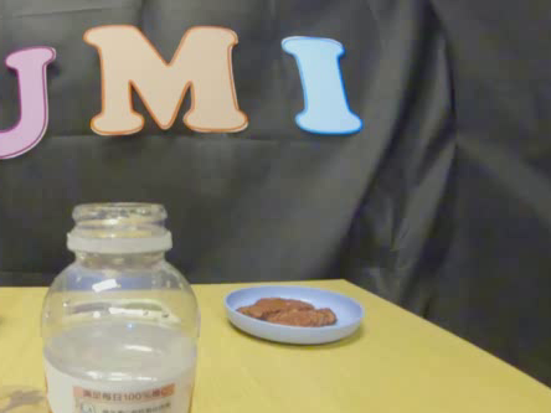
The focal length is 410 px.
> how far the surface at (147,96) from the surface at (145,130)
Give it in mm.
93 millimetres
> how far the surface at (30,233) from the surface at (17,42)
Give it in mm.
548 millimetres
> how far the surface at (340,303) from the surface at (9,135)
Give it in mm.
776 millimetres
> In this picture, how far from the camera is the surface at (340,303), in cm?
57.9 centimetres
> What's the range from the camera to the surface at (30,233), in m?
0.765 metres
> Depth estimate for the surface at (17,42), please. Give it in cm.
76.9 centimetres
